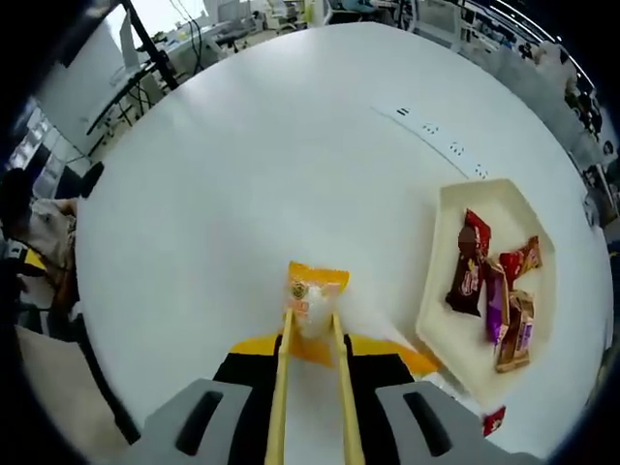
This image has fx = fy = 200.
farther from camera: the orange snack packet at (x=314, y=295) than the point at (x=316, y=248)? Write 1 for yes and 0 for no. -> 0
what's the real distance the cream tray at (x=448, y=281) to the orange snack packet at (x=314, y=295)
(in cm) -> 11.1cm
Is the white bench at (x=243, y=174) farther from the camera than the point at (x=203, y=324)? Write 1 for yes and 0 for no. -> 1
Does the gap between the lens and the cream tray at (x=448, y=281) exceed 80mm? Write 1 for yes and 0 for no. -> 1
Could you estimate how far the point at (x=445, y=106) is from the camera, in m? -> 0.220m
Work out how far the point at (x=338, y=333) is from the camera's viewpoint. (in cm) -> 10.1cm
